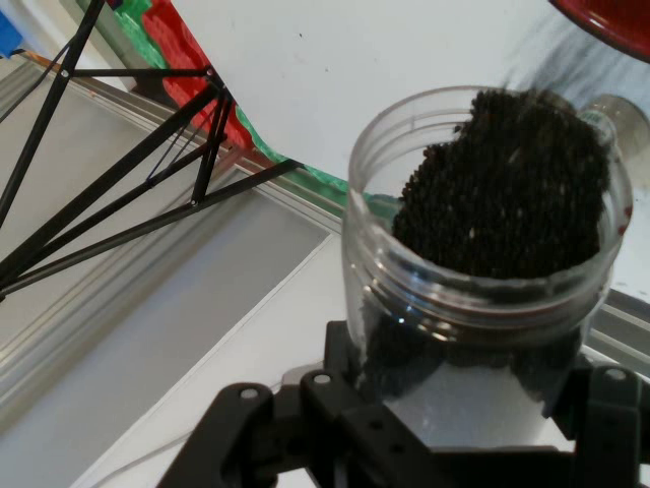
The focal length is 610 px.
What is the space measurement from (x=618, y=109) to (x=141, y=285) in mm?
900

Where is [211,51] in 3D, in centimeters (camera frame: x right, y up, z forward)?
(-13.3, 22.4, 71.9)

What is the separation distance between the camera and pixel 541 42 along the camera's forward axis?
0.332 metres

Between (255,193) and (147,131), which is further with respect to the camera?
(147,131)

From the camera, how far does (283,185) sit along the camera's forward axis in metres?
1.005

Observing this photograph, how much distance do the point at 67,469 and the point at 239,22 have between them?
63.7 centimetres

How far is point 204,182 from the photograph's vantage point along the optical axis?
33.32 inches

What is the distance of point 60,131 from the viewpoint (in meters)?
1.735

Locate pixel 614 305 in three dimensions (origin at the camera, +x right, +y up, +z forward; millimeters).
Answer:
(271, -58, 580)

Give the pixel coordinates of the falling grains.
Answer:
(555, 71)

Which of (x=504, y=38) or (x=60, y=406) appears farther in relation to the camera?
(x=60, y=406)

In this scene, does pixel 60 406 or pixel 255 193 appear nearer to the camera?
pixel 60 406

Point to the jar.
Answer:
[488, 275]

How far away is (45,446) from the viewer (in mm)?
892

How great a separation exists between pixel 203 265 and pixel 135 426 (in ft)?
0.966

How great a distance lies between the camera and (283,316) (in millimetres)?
888

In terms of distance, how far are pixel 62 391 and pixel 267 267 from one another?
37.0 cm

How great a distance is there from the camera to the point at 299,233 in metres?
1.007

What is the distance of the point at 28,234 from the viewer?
1403mm
